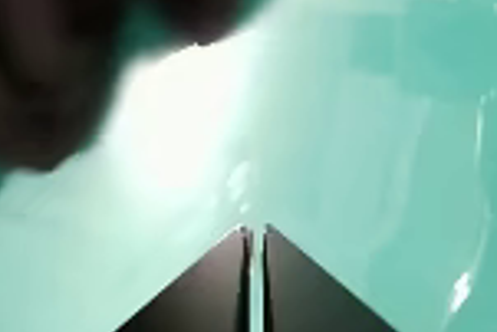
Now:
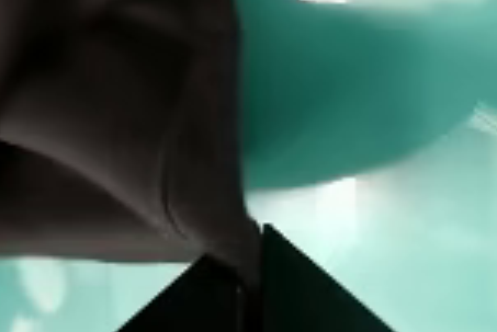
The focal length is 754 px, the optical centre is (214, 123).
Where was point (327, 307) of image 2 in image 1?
on the gripper
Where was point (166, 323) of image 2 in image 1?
on the gripper
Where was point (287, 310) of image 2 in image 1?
on the gripper
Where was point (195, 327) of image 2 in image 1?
on the gripper
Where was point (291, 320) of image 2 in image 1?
on the gripper
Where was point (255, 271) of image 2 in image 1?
on the gripper
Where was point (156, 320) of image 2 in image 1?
on the gripper
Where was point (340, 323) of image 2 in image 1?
on the gripper
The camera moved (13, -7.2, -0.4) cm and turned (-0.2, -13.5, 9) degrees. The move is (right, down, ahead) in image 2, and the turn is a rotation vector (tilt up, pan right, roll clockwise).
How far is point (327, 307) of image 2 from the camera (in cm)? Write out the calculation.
Match in image 1: it moves with the camera, so can't triangulate
Depth ~ 12.0 cm
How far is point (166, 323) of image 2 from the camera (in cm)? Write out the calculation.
Match in image 1: it moves with the camera, so can't triangulate
Depth ~ 11.7 cm
